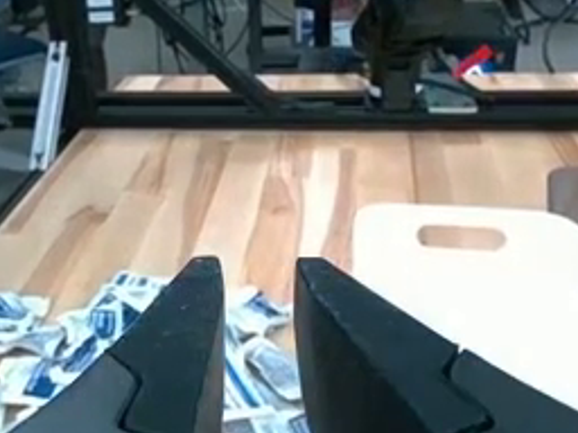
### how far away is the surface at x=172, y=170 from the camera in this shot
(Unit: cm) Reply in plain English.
About 73.2 cm.

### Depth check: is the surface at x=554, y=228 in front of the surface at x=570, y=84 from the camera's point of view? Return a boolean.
True

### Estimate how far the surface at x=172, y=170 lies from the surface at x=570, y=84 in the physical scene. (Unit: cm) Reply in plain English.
Just about 46.6 cm.

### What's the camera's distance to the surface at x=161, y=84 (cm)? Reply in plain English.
That's 92.9 cm.

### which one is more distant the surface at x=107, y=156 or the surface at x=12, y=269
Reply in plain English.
My answer is the surface at x=107, y=156.

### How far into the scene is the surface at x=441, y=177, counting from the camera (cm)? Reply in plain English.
Depth: 70.9 cm.

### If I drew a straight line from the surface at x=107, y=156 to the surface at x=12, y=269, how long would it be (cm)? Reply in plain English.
Close to 21.9 cm.

